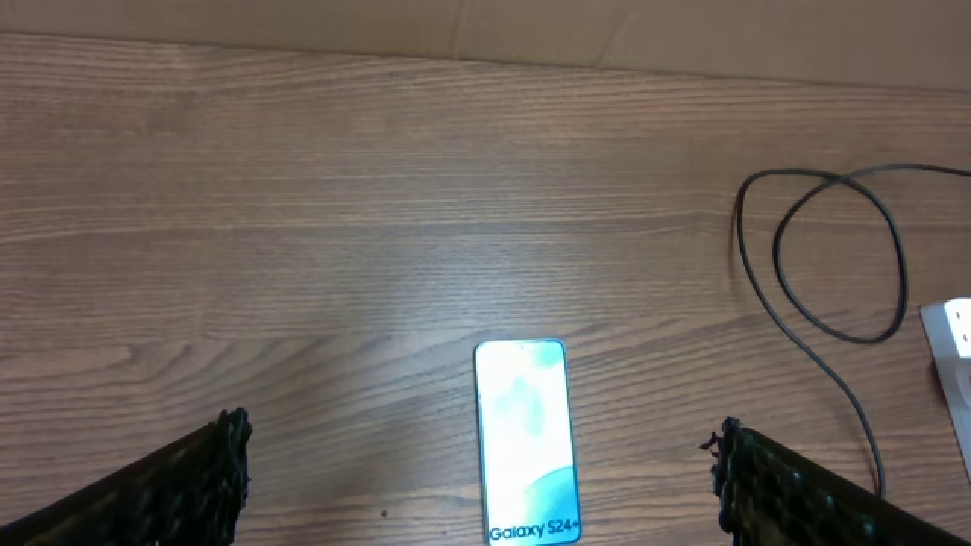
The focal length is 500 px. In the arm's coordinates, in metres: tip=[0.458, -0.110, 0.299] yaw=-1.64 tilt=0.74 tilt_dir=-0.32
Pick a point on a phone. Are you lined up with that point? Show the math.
Phone: pixel (531, 498)
Spot straight below the gripper: (399, 413)
Gap right in the image ≈ 0.104 m
Gap up in the image ≈ -0.062 m
Image right, in the arm's axes = (cos(yaw), sin(yaw)) = (cos(-1.64), sin(-1.64)) = (-0.069, -0.998)
Image up, in the arm's axes = (-sin(yaw), cos(yaw)) = (0.998, -0.069)
Move = gap right * image right + gap up * image up = 0.104 * (-0.069, -0.998) + (-0.062) * (0.998, -0.069) = (-0.069, -0.100) m
Goal = tip + move = (0.458, -0.110) + (-0.069, -0.100) = (0.389, -0.210) m
Length of the move = sqrt((-0.069)^2 + (-0.100)^2) = 0.121 m
Lined up (within 0.02 m)? 0.121 >= 0.02, so no
